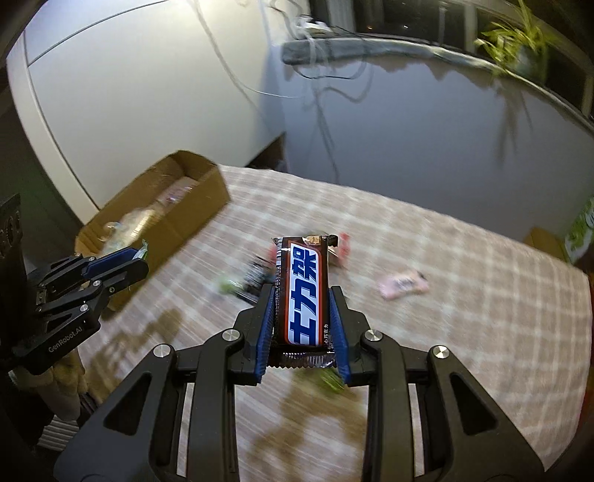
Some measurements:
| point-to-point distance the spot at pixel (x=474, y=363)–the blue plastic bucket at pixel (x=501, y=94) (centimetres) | not in frame |
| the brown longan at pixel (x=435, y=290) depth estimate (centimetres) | brown longan not visible |
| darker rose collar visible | NO |
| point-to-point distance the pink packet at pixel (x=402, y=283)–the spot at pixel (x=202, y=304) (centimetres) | 21.4 |
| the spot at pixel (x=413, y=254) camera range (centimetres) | 23.1 |
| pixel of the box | (x=193, y=211) |
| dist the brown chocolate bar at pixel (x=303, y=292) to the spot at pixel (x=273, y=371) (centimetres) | 11.6 |
